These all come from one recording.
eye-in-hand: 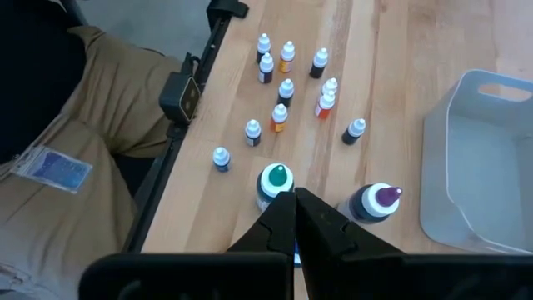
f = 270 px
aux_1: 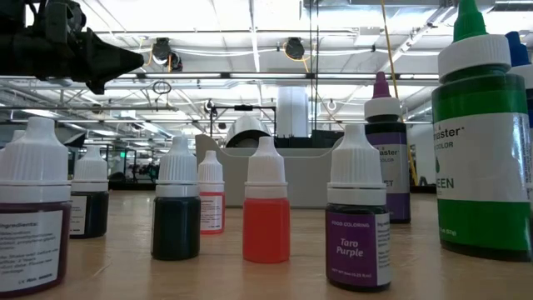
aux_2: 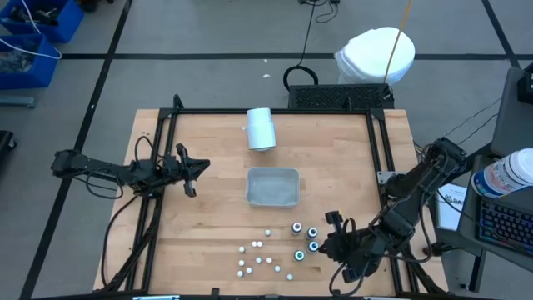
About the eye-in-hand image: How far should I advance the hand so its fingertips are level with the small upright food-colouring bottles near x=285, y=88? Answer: 24.2 centimetres
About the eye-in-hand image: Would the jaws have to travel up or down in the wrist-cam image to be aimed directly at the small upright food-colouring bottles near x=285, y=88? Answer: up
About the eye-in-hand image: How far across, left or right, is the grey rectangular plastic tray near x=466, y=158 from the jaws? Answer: right by 24.9 centimetres
